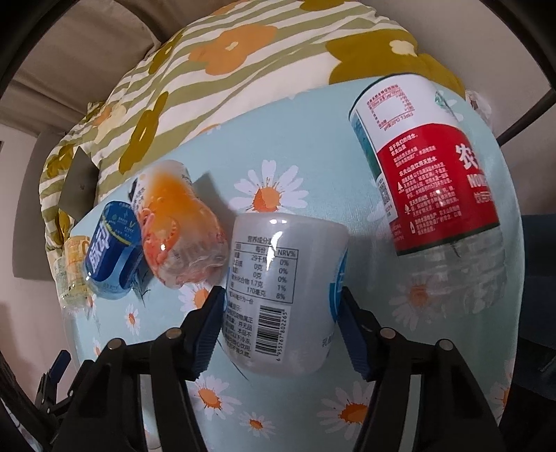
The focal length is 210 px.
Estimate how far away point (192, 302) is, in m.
0.171
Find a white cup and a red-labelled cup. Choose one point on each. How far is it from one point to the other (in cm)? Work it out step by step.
White cup: at (285, 278), depth ≈ 8.2 cm
Red-labelled cup: at (434, 174), depth ≈ 6.9 cm
Offset in the image plane ≈ 7.6 cm
Depth offset = 8.2 - 6.9 = 1.3 cm
Distance = √(offset in the image plane² + depth offset²) = √(7.6² + 1.3²) = 7.7 cm
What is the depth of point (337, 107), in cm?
14.5
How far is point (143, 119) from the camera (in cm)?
54.7
